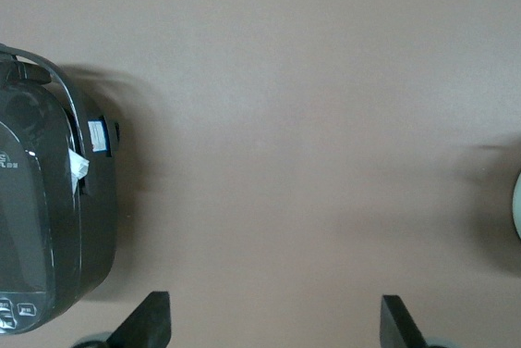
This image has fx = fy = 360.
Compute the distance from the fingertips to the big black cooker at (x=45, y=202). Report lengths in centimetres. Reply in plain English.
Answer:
Straight-line range from the fingertips to the big black cooker at (x=45, y=202): 42.2 centimetres.
